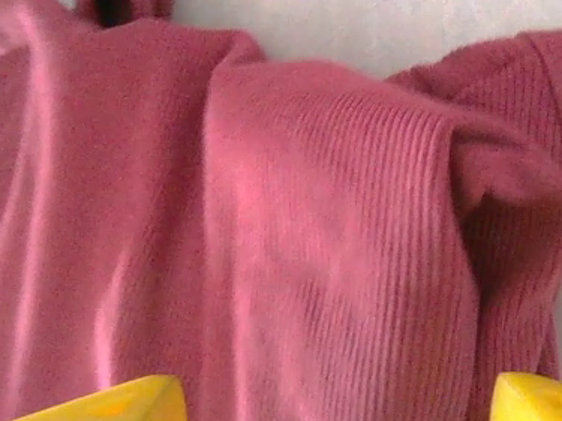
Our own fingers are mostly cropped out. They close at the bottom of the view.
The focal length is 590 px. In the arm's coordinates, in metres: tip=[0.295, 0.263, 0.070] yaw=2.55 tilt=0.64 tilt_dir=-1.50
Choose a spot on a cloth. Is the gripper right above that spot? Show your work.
Cloth: pixel (325, 243)
Spot straight below the gripper: (366, 384)
Error right in the image ≈ -0.010 m
Error up in the image ≈ 0.025 m
Image right, in the arm's axes = (cos(yaw), sin(yaw)) = (cos(2.55), sin(2.55)) = (-0.830, 0.558)
Image up, in the arm's axes = (-sin(yaw), cos(yaw)) = (-0.558, -0.830)
Move = error right × image right + error up × image up = -0.010 × (-0.830, 0.558) + 0.025 × (-0.558, -0.830) = (-0.006, -0.026) m
New position = tip + move = (0.295, 0.263) + (-0.006, -0.026) = (0.289, 0.237) m
Length of the move = √((-0.006)² + (-0.026)²) = 0.027 m
Lined up (within 0.02 m)? 0.027 ≥ 0.02, so no
